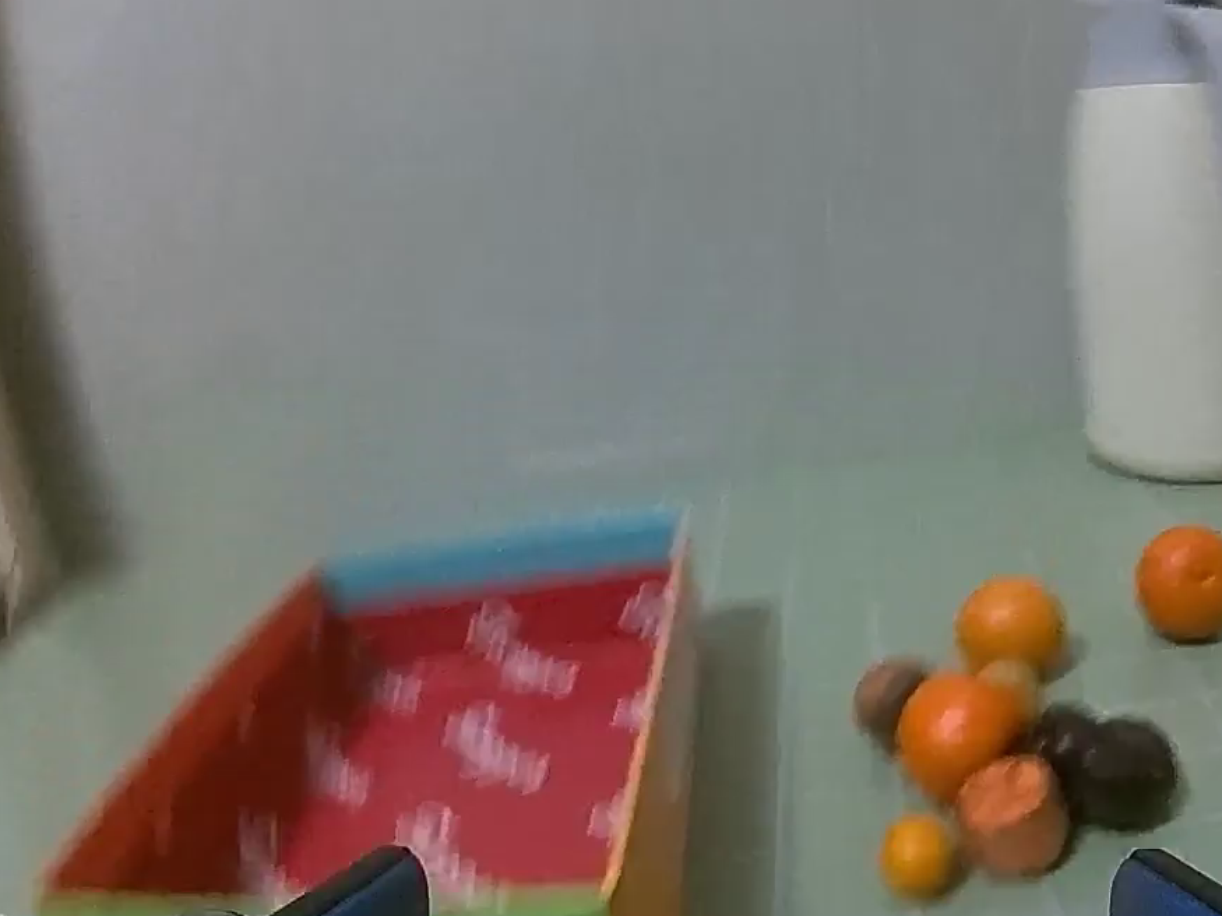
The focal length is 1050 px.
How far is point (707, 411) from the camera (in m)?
0.65
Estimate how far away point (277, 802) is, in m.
0.36
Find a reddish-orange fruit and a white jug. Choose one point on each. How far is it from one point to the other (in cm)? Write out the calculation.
Reddish-orange fruit: at (1189, 582), depth ≈ 36.1 cm
White jug: at (1180, 191), depth ≈ 45.6 cm
Difference across the image ≈ 20.0 cm
Depth difference = 45.6 - 36.1 = 9.5 cm
Distance = sqrt(difference across the image^2 + depth difference^2) = sqrt(20.0^2 + 9.5^2) = 22.1 cm
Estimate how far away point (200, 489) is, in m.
0.70
